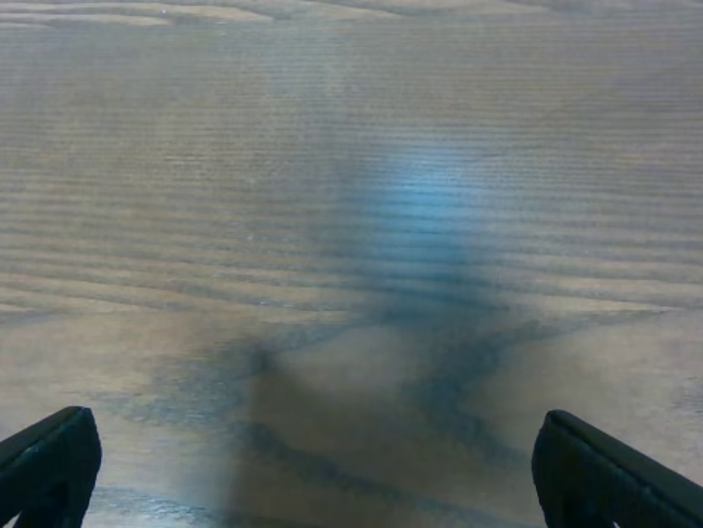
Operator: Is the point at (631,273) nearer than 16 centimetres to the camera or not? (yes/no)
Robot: No.
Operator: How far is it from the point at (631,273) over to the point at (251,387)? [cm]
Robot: About 16.5 centimetres.
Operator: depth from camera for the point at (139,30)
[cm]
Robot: About 27.0 centimetres.
